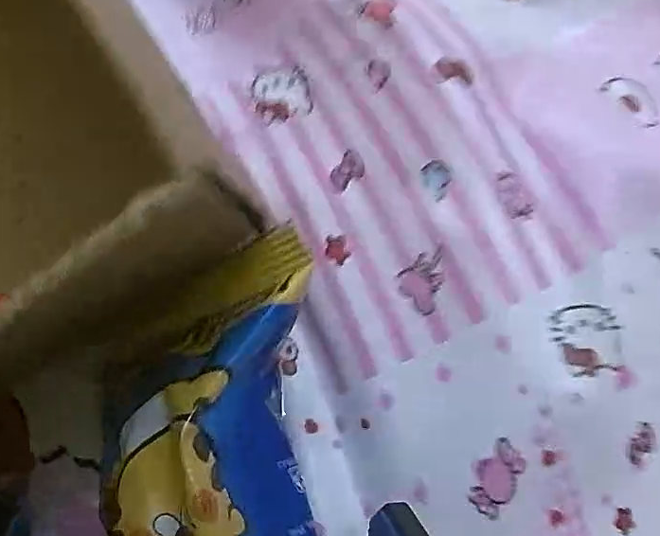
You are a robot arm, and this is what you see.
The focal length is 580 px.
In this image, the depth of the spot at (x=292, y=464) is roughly 0.12 m.
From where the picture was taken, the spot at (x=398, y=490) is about 0.13 m away.
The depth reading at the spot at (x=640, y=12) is 0.15 m.
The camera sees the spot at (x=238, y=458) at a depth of 0.11 m.
